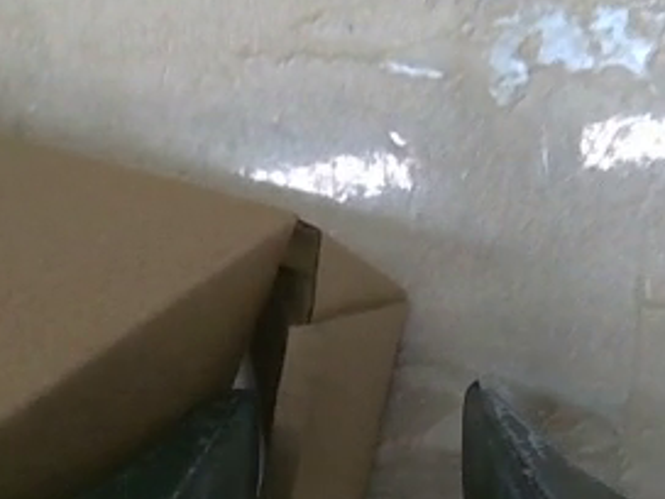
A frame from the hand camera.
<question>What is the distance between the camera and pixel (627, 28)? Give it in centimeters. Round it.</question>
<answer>It's about 17 cm away.</answer>
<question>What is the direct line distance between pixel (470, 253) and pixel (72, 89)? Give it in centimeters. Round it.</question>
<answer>That's roughly 10 cm.</answer>
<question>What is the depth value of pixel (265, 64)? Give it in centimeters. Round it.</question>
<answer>The depth is 20 cm.</answer>
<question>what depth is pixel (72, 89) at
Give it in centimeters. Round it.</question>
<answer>It's 22 cm away.</answer>
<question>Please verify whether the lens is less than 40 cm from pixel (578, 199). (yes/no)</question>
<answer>yes</answer>
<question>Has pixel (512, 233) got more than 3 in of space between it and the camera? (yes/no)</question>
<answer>yes</answer>
